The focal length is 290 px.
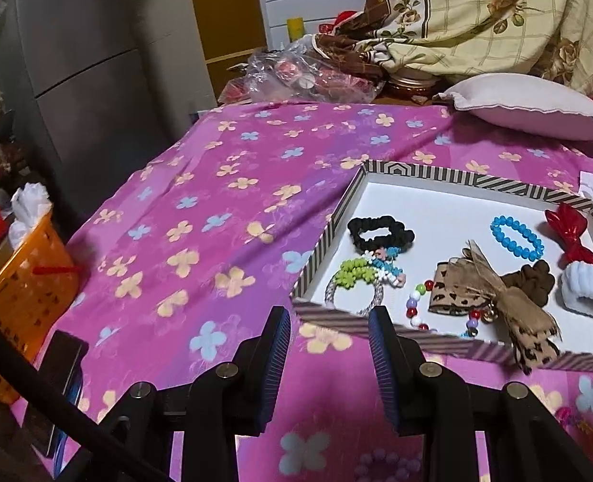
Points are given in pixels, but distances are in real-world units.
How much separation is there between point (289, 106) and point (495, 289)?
66.9 cm

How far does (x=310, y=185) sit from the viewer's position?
0.404 metres

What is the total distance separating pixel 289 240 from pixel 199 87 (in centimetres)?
135.0

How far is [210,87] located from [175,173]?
3.314 ft

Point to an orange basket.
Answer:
(20,291)

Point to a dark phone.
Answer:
(62, 361)

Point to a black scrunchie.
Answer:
(379, 230)

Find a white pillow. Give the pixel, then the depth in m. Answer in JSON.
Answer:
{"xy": [536, 107], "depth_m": 0.328}

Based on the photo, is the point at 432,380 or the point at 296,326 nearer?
the point at 432,380

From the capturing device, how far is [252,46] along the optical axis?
3.441 ft

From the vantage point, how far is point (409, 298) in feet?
0.781

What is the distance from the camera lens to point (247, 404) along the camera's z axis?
7.0 cm

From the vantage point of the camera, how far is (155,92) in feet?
4.460

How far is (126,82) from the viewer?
0.975 metres

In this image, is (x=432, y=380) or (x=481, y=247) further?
(x=481, y=247)

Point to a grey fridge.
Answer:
(82, 43)

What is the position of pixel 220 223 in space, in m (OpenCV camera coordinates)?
(-0.102, -0.023, 0.384)

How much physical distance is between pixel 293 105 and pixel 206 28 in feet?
2.662

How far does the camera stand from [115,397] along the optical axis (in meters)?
0.220

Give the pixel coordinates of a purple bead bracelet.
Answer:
(385,470)

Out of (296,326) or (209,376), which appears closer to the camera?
(209,376)

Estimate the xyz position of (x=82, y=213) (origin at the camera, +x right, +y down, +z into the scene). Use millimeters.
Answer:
(-839, -102, 921)

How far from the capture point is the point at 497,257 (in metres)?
0.253
